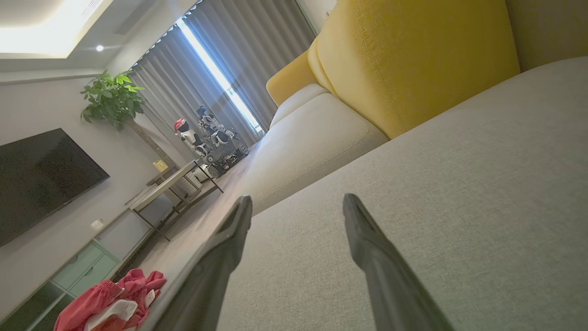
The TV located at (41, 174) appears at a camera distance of 2.02 m.
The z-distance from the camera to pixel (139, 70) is 3.56 m.
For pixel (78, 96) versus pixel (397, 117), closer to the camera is pixel (397, 117).
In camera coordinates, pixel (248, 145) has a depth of 4.02 m.
